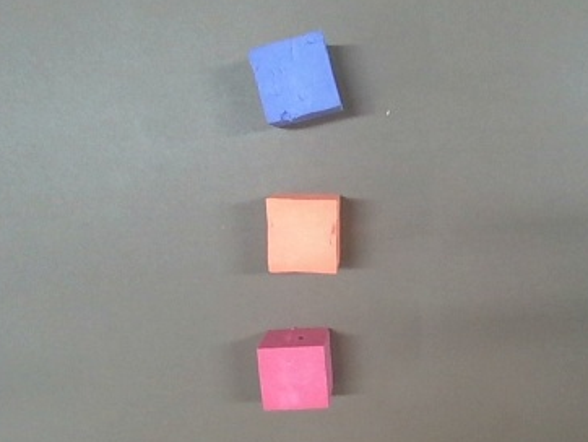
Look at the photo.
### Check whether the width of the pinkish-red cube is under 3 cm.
No

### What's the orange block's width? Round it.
6 cm

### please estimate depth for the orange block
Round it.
53 cm

